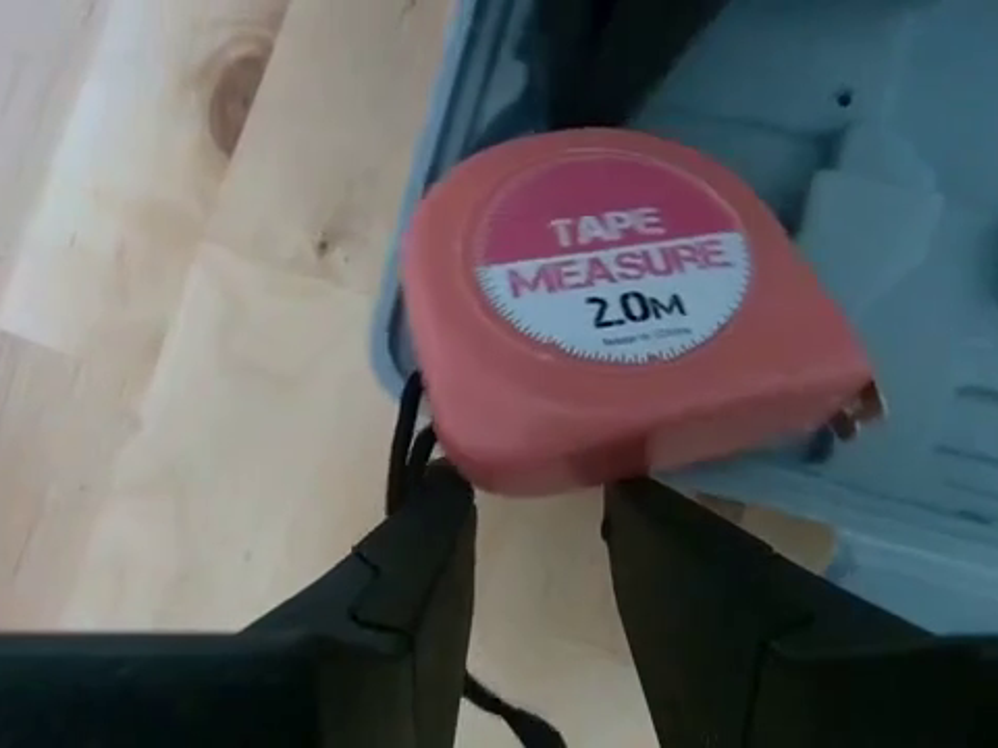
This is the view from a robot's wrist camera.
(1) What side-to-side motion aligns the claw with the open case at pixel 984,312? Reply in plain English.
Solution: The left/right gap between the gripper fingers and the open case at pixel 984,312 measures 7.9 cm right.
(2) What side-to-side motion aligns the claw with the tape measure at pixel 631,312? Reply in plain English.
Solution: The left/right gap between the gripper fingers and the tape measure at pixel 631,312 measures 0.8 cm right.
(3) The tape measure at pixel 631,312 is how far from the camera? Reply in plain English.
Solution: The distance from the camera to the tape measure at pixel 631,312 is 8.7 cm.
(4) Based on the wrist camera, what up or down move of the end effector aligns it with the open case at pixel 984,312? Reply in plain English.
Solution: Looking through the wrist camera, the vertical separation between the gripper's forward line and the open case at pixel 984,312 is 2.5 cm up.
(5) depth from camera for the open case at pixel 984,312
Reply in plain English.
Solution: The distance between the lens and the open case at pixel 984,312 is 12.1 cm.
